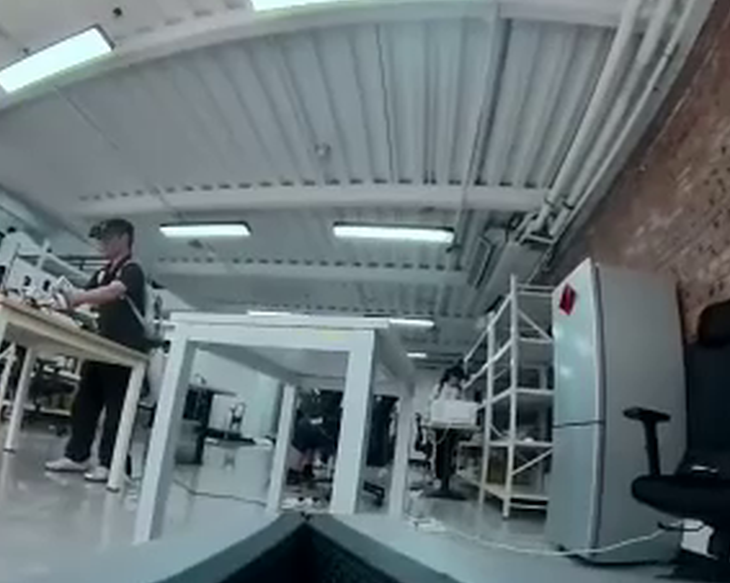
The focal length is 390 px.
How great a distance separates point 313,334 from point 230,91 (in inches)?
103.78

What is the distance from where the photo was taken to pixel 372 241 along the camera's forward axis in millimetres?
4579

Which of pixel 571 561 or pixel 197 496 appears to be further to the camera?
pixel 197 496

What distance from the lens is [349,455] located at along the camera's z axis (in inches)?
28.26

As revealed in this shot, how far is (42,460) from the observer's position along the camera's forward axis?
1685 mm

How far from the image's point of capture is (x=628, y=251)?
2547 mm

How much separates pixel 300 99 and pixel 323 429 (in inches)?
99.40

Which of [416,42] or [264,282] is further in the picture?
[264,282]

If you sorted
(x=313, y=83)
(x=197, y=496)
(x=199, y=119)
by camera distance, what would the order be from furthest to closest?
1. (x=199, y=119)
2. (x=313, y=83)
3. (x=197, y=496)

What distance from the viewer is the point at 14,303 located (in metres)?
1.017

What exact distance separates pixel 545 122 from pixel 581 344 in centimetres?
180.2

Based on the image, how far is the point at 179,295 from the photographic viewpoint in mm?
4852

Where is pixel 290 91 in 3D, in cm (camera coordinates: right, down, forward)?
(-51.5, -149.2, 271.6)

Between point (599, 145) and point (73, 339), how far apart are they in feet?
10.472

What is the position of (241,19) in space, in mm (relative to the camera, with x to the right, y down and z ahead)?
(-675, -1637, 2011)

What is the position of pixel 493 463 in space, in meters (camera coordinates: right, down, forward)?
(1.302, 1.651, 3.605)

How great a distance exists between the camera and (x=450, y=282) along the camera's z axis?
482.0 cm

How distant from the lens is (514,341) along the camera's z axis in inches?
123.06

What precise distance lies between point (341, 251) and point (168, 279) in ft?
7.603

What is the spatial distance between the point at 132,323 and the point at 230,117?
1.964 meters

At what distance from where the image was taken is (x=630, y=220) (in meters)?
2.536

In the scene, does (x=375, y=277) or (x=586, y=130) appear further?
(x=375, y=277)

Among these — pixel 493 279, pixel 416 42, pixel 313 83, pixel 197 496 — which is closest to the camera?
pixel 197 496
